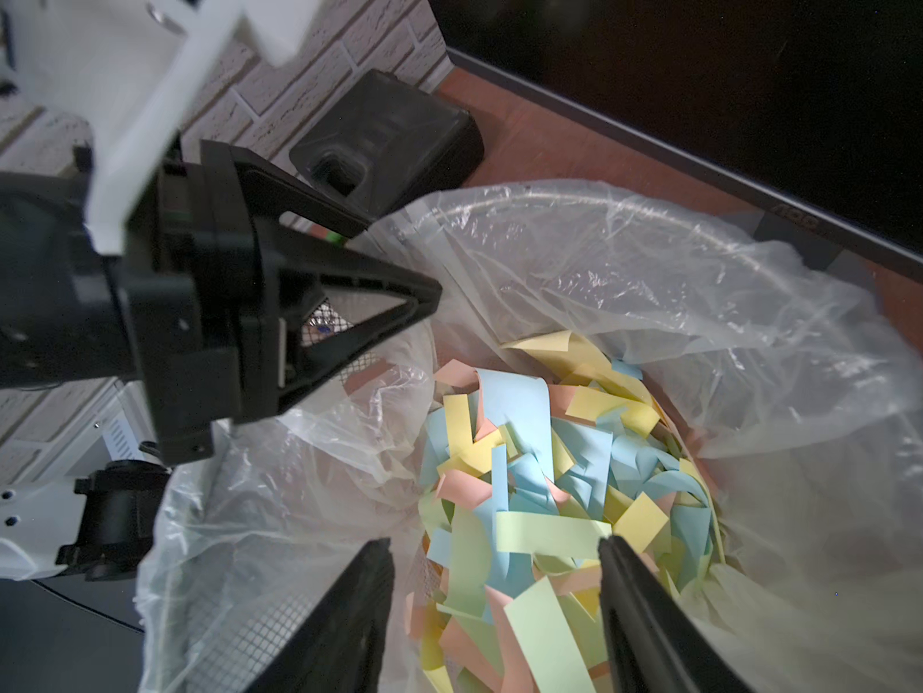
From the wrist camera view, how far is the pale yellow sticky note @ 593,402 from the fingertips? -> 153 millimeters
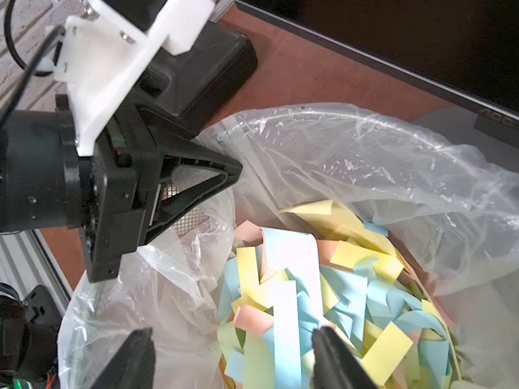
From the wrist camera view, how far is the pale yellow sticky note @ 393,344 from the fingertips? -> 194 millimeters
